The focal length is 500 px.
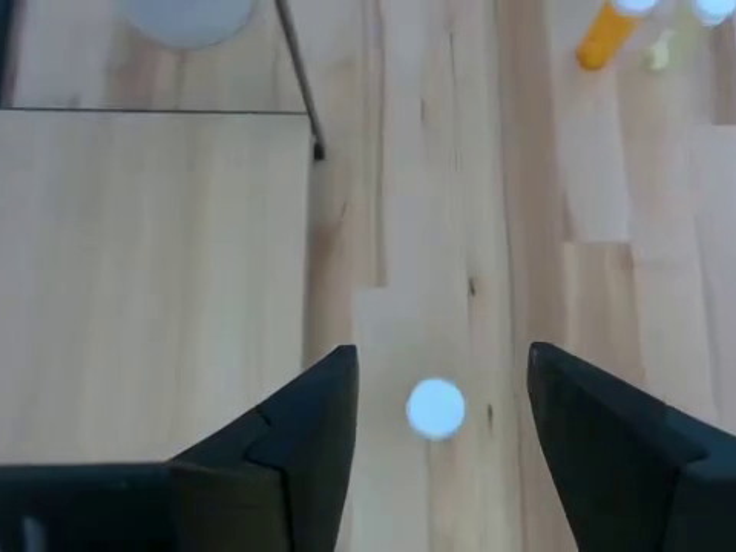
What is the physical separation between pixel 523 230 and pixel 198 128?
19.9 centimetres

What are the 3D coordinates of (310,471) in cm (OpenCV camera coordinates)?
(-0.8, 2.7, 6.9)

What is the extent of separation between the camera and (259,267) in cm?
26.2

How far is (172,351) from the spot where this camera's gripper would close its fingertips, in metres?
0.187

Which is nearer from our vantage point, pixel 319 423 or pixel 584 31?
pixel 319 423

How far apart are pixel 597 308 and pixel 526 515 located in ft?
0.422

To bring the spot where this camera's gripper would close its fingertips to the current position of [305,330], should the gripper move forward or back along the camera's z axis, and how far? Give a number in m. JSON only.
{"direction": "forward", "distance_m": 0.151}

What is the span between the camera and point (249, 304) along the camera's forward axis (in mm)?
258

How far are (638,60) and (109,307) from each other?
0.360m

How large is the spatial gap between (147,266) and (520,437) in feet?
0.745

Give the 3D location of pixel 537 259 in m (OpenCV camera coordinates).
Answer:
(0.106, -0.010, 0.303)

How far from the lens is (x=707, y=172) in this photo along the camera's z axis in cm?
30.9

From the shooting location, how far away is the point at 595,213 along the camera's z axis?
1.006 ft

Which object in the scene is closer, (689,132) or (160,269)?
(160,269)

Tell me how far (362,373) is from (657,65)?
284 mm

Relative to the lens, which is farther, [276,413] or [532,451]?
[532,451]

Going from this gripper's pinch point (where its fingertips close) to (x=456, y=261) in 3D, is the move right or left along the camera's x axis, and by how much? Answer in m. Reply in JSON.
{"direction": "right", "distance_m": 0.038}

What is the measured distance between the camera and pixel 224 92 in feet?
1.081

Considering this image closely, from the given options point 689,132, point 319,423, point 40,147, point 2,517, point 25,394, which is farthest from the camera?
point 689,132

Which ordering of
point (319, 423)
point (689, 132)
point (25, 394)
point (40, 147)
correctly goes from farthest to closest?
point (689, 132) → point (40, 147) → point (25, 394) → point (319, 423)

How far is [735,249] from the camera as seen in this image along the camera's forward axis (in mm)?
299

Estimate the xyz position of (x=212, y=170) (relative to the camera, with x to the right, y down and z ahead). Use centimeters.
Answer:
(-8.3, -5.6, 27.2)

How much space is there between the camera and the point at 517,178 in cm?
31.3

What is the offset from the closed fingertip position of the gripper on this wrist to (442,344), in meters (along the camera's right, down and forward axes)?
(0.028, 0.021, 0.187)

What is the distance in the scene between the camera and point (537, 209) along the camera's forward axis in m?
0.309

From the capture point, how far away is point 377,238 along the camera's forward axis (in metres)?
0.309
